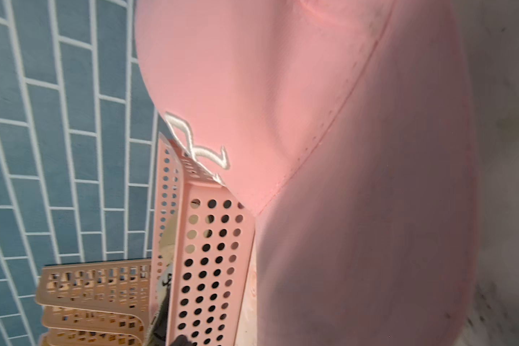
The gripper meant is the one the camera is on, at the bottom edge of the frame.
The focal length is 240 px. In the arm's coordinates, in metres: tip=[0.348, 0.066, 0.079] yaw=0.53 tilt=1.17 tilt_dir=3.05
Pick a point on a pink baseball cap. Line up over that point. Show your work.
Pink baseball cap: pixel (307, 83)
Spot straight below the gripper: (282, 343)
Offset right in the picture ≈ 0.010 m
Offset up in the picture ≈ 0.096 m
Picture right, in the arm's axes = (cos(yaw), sin(yaw)) = (cos(0.53), sin(0.53)) = (0.863, 0.506)
Picture up, in the arm's axes = (-sin(yaw), cos(yaw)) = (-0.506, 0.863)
Move = offset right × picture right + offset up × picture up = 0.010 × (0.863, 0.506) + 0.096 × (-0.506, 0.863) = (-0.040, 0.088) m
New position = tip + move = (0.348, 0.066) + (-0.040, 0.088) = (0.308, 0.154) m
Distance to move = √((-0.040)² + 0.088²) = 0.097 m
Lined up already (within 0.02 m)? 0.097 ≥ 0.02, so no
